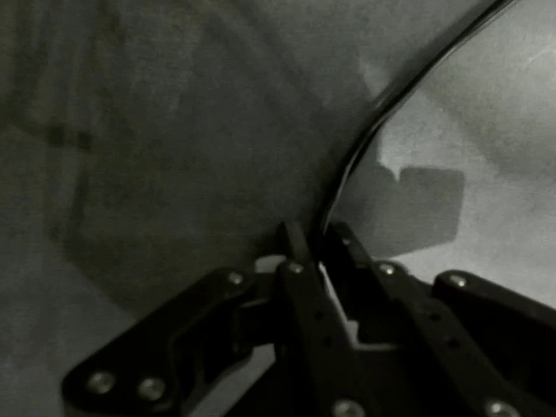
Okay, how far behind the spot at (239, 293) does the spot at (231, 161) sit?
=> Approximately 58 mm
Tell me the distance from the viewpoint to the spot at (119, 164).
=> Approximately 172 mm
The spot at (417, 63) — depth?
=> Approximately 163 mm
Estimate depth: the spot at (178, 158).
=> Approximately 172 mm
Distance between the spot at (223, 93) and the spot at (231, 161) please
=> Approximately 27 mm
What is the depth value of the spot at (223, 93)?
=> Approximately 166 mm
Check whether the distance from the camera to the spot at (32, 203) is below 300 mm. Write 1 for yes and 0 for no.
=> 1
